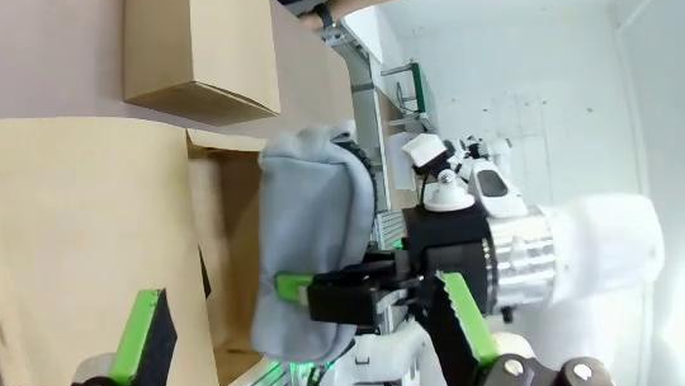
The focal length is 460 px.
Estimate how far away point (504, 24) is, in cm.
326.2
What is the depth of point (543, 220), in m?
0.328
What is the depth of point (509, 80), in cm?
325.0
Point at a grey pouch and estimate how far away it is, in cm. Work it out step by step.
Pixel: (317, 191)
Endpoints: (260, 240), (367, 245)
Apparent span = √((367 - 260)² + (245 - 240)²) = 107 px
Physical span ≈ 8.6 cm
Distance = focal length · physical span / apparent span = 460 · 8.6 / 107 = 37.0 cm
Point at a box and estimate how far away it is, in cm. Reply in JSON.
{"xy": [198, 36], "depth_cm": 40.3}
